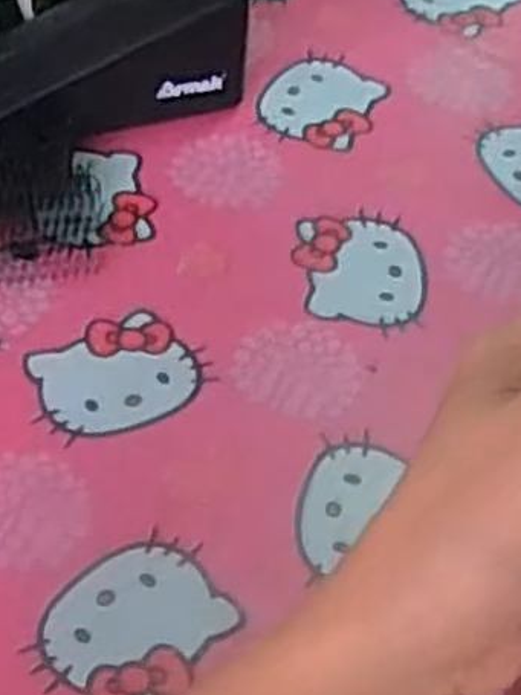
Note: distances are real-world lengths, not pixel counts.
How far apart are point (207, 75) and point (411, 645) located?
18.96 inches

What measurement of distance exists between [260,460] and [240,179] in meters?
0.201

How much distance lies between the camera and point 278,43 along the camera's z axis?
755 millimetres

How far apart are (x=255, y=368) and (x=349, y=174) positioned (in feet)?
0.528

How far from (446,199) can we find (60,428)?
0.900 feet

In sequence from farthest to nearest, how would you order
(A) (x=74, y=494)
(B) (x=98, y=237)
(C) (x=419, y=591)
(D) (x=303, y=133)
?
(D) (x=303, y=133), (B) (x=98, y=237), (A) (x=74, y=494), (C) (x=419, y=591)

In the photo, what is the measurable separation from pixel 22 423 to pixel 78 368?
4.4 cm

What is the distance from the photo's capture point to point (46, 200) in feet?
2.116

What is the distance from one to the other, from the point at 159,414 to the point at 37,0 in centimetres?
25.6

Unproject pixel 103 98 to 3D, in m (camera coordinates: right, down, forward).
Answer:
(-0.095, -0.149, 0.662)

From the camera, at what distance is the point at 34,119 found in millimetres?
653

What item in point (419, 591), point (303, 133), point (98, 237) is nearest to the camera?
point (419, 591)

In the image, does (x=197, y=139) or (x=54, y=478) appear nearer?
(x=54, y=478)

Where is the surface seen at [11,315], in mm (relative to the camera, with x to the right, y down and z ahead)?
(-135, -17, 593)

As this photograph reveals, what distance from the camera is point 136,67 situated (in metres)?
0.660

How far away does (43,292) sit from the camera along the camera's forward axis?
0.605 meters

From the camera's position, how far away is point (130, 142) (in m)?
0.679

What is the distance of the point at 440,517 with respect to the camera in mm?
258

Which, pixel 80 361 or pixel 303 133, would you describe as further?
pixel 303 133

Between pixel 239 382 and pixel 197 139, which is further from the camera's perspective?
pixel 197 139

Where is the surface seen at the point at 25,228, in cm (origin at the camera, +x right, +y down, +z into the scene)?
(-13.6, -6.9, 63.3)

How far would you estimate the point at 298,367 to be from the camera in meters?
0.581

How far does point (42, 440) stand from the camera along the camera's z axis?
543mm
